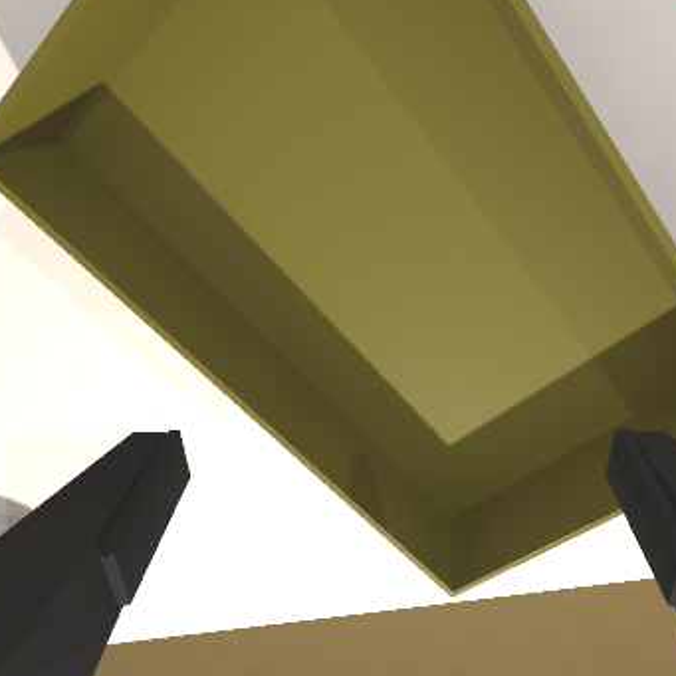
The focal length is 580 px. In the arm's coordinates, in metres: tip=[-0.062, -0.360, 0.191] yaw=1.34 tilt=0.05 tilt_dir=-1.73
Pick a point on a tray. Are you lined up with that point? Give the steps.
Tray: at (373, 223)
Where the gripper would land: (413, 246)
Offset right in the picture ≈ -0.014 m
Offset up in the picture ≈ 0.008 m
Picture right, in the arm's axes = (cos(yaw), sin(yaw)) = (cos(1.34), sin(1.34)) = (0.229, 0.973)
Picture up, in the arm's axes = (-sin(yaw), cos(yaw)) = (-0.973, 0.229)
Move = offset right × picture right + offset up × picture up = -0.014 × (0.229, 0.973) + 0.008 × (-0.973, 0.229) = (-0.011, -0.012) m
New position = tip + move = (-0.062, -0.360) + (-0.011, -0.012) = (-0.073, -0.372) m
Distance to move = √((-0.011)² + (-0.012)²) = 0.016 m
Lined up (within 0.02 m)? 0.016 < 0.02, so yes
